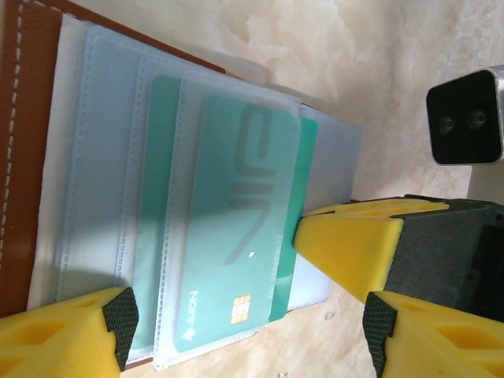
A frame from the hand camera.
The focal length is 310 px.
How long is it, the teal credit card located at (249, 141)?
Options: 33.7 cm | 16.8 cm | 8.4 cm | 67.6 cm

8.4 cm

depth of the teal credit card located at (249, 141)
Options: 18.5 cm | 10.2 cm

10.2 cm

